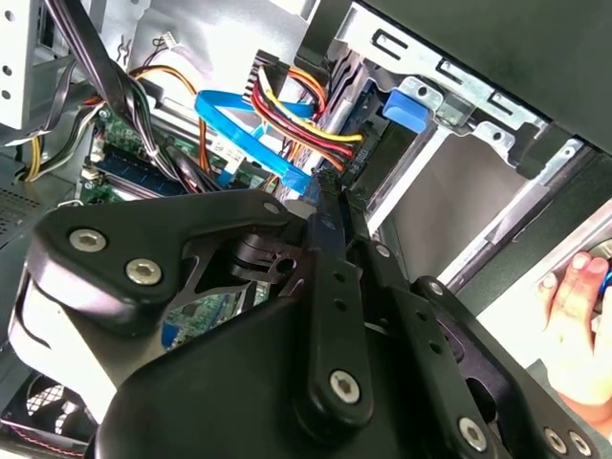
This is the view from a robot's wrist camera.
[INFO] camera depth of point [507, 285]: 0.168 m
[INFO] more distant: point [172, 168] or point [568, 143]: Point [172, 168]
[INFO] point [172, 168] distance from point [315, 386]: 0.225 m
[INFO] depth reading for point [539, 277]: 0.388 m
[INFO] camera-to-point [315, 386] distance: 0.061 m
[INFO] point [583, 306] range from camera: 0.347 m
[INFO] range point [583, 306] to point [539, 277]: 0.048 m
[INFO] measured depth of point [158, 49]: 0.277 m
